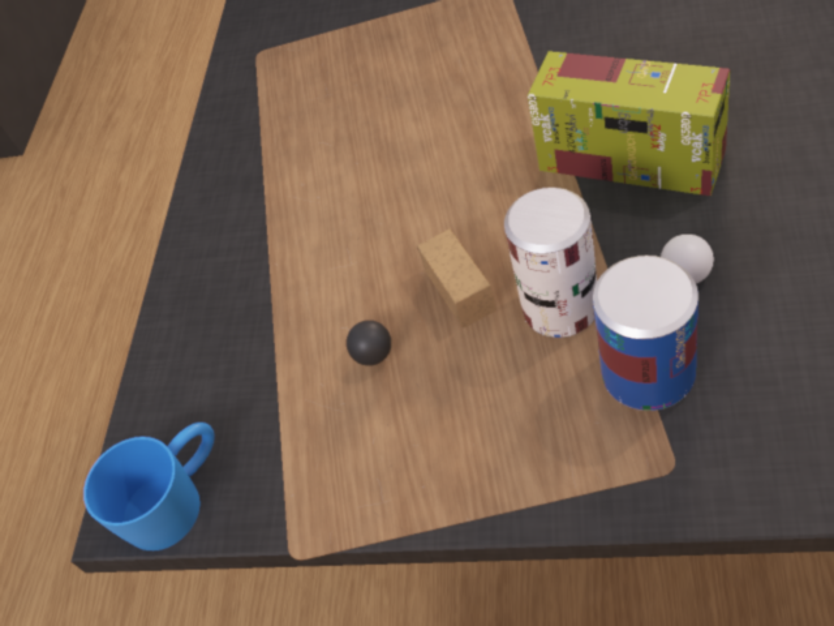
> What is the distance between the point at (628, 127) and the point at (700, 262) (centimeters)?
14 cm
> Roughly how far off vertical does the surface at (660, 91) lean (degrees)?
90 degrees
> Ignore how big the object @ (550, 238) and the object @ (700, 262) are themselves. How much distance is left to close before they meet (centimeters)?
6 cm
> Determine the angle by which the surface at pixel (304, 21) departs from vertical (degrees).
90 degrees
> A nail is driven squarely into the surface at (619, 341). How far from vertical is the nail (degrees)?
90 degrees
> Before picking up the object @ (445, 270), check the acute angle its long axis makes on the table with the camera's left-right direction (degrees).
64 degrees
